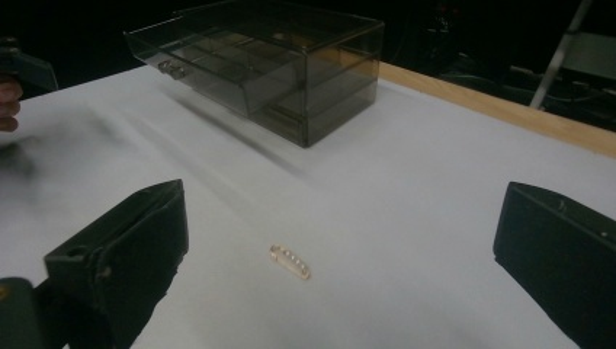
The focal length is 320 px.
The range from the camera to the small pale oblong hair clip at (291, 262) is 9.5 in.
For the spot at (321, 306) versus the white tabletop at (407, 211), closer to the camera is the spot at (321, 306).
The camera depth at the spot at (531, 90) is 67.1 in.
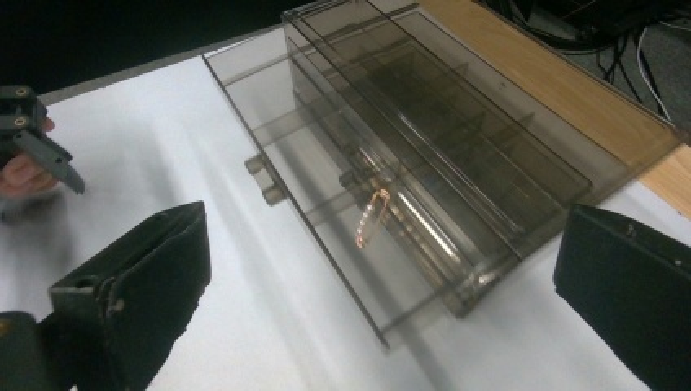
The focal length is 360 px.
The range from the camera to the spot at (66, 318) is 2.1 in.
For the spot at (116, 261) versus the spot at (297, 251), closer to the camera is the spot at (116, 261).
The camera depth at the spot at (406, 281) is 10.1 in.
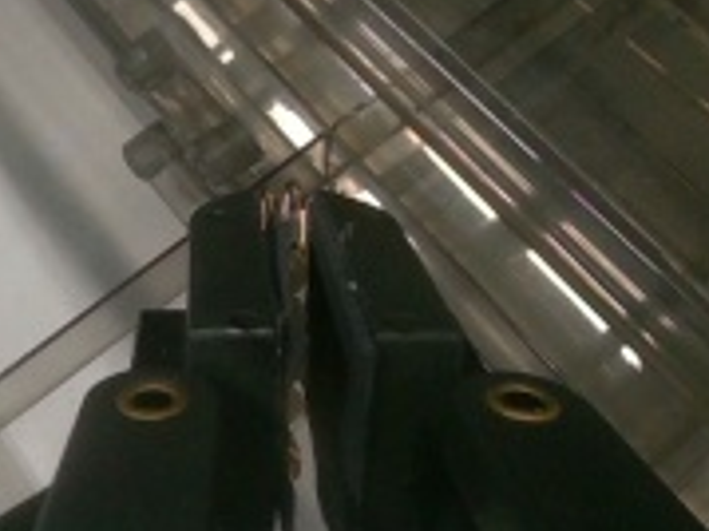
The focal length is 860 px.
The range from the camera to the spot at (29, 148) is 8.4 in.
For the spot at (45, 33) versus the spot at (390, 501), closer to the camera is the spot at (390, 501).
The camera depth at the spot at (374, 414) is 3.1 in.
